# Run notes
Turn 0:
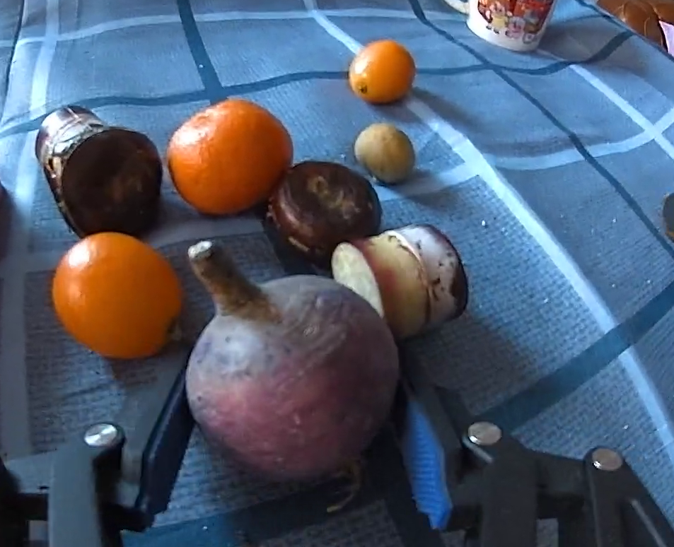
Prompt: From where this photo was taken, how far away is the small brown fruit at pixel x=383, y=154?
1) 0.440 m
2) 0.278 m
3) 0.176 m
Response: 3

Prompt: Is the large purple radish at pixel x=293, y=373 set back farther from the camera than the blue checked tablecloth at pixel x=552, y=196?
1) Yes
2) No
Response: 2

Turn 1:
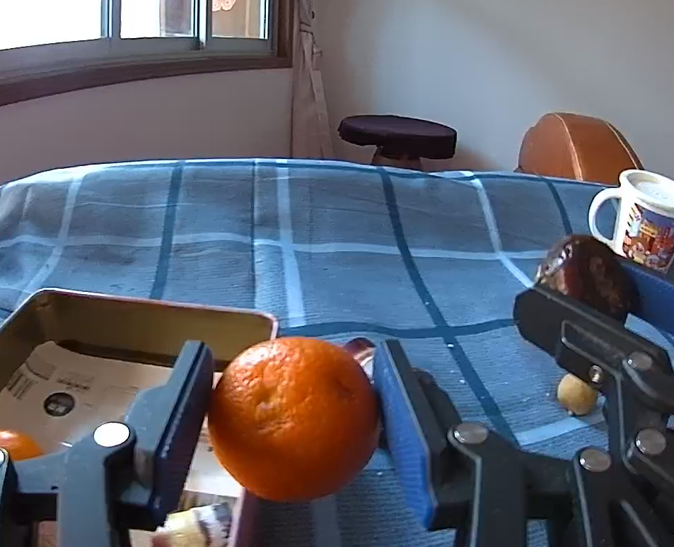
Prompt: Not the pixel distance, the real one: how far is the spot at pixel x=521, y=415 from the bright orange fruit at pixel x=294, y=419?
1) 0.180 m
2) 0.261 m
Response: 1

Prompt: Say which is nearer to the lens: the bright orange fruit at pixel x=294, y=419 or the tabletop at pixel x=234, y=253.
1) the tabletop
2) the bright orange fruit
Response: 2

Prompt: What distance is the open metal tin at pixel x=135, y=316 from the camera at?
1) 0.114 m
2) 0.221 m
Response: 2

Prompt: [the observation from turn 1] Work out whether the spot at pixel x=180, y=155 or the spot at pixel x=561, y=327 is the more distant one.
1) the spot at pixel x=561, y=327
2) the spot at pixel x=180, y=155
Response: 2

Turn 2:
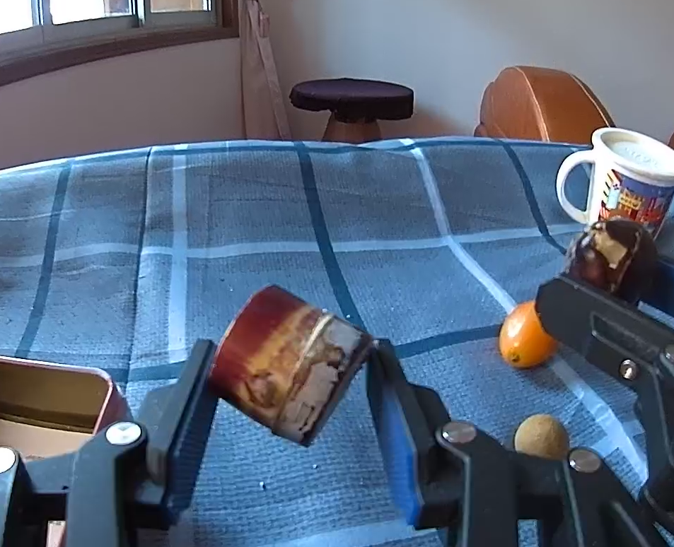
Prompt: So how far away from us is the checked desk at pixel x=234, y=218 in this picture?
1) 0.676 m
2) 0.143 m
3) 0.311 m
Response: 3

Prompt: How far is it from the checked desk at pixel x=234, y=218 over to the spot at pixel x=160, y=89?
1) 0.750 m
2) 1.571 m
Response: 2

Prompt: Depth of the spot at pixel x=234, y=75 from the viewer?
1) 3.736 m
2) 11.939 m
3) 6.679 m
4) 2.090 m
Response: 4

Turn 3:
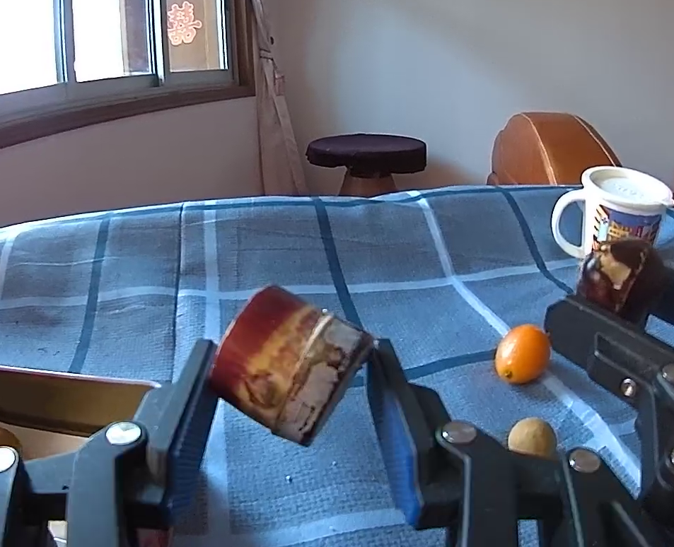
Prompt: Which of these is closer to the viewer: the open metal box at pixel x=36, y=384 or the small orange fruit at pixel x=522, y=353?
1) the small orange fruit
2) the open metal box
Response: 2

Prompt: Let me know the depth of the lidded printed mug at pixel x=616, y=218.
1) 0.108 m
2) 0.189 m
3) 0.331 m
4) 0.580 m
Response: 3

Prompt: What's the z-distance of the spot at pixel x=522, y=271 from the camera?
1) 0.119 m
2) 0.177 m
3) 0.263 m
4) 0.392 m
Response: 4

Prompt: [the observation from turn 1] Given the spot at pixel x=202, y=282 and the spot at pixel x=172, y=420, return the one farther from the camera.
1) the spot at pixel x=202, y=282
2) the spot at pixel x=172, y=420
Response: 1

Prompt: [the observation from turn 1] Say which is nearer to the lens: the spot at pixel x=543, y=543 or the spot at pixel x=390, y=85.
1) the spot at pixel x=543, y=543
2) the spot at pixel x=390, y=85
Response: 1

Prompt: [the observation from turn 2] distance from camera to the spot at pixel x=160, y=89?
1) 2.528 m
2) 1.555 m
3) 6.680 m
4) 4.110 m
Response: 2

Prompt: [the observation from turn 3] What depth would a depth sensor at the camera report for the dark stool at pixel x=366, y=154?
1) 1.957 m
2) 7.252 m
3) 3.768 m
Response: 1

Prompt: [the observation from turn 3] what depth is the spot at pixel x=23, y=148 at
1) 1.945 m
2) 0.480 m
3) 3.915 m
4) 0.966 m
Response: 4

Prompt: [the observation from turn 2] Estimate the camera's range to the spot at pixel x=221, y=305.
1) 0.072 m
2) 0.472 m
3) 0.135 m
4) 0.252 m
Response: 4

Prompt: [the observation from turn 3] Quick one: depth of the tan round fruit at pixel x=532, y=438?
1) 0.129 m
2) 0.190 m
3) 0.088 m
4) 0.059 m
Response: 2

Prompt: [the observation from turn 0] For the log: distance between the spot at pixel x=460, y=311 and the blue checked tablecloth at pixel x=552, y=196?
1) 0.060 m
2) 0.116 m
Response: 2

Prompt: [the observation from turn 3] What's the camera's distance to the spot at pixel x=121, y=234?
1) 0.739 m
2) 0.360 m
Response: 2

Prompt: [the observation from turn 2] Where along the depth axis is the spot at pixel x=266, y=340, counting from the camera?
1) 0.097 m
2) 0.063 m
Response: 1

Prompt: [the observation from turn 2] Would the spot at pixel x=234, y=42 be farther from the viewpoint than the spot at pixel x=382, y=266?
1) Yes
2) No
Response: 1

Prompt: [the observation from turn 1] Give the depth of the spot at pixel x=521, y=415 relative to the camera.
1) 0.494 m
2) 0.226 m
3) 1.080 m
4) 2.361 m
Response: 2

